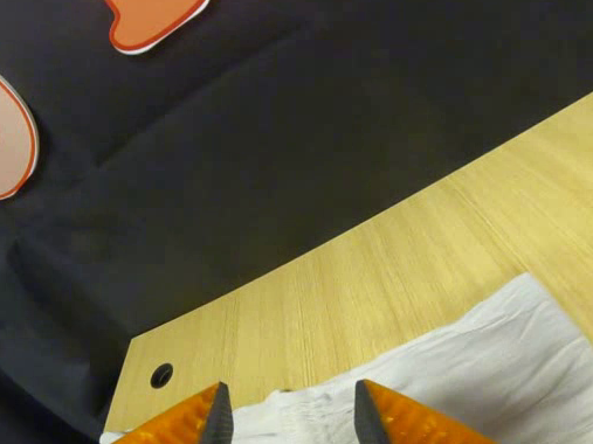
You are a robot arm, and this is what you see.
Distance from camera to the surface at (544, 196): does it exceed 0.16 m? yes
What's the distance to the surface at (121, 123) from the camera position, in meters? about 0.385 m
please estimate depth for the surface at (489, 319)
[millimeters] about 248 mm
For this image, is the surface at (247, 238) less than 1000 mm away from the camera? yes
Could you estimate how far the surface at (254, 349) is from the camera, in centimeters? about 47.6 cm
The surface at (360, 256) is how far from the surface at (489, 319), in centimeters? about 25.9 cm
